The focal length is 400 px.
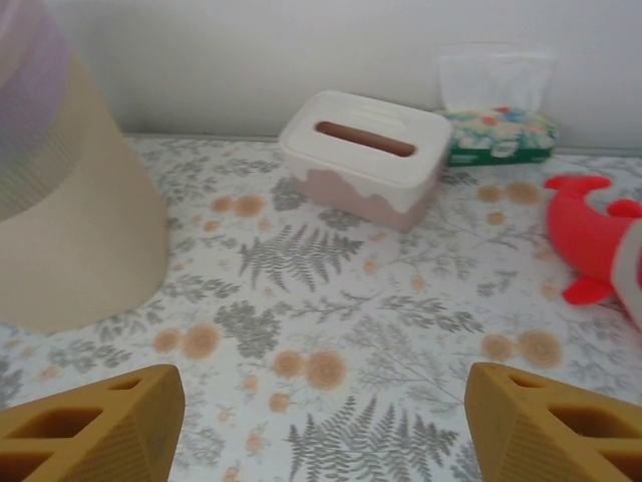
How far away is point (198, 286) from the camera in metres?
0.489

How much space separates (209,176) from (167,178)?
0.069 m

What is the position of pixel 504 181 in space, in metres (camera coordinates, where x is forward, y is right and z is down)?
(0.512, 0.237, -0.077)

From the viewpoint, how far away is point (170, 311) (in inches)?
18.72

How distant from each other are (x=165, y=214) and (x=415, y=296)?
1.157 feet

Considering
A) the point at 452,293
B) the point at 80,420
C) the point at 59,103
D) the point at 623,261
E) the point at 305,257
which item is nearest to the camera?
the point at 80,420

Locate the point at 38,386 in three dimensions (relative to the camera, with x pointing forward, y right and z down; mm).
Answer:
(445, -322, 166)

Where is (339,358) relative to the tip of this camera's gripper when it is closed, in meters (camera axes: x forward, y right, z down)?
(0.322, 0.018, 0.091)

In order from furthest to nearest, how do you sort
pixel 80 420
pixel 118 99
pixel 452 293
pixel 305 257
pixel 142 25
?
pixel 118 99 → pixel 142 25 → pixel 305 257 → pixel 452 293 → pixel 80 420

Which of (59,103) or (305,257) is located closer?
(59,103)

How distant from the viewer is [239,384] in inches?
16.34

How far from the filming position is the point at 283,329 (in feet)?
1.450

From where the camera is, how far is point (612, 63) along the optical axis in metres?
0.474

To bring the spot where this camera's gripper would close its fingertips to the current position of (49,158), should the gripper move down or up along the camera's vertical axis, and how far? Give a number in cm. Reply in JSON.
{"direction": "up", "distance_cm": 10.1}

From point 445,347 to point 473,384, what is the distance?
0.337m

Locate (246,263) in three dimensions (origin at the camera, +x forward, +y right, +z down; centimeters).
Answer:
(49.8, -9.5, 3.0)

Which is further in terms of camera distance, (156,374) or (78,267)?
(78,267)

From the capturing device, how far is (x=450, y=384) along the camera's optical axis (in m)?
0.386

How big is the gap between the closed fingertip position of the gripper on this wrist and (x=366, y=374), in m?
0.329

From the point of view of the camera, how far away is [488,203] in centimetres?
49.7

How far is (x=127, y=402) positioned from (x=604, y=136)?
671mm

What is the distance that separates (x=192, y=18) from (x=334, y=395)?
0.513 metres

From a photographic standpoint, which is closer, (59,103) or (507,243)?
(59,103)

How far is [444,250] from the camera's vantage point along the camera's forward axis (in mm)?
469

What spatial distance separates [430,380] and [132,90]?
636 millimetres

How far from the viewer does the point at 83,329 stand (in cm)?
47.9

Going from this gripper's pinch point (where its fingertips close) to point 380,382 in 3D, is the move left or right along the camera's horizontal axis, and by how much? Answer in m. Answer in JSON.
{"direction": "right", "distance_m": 0.058}
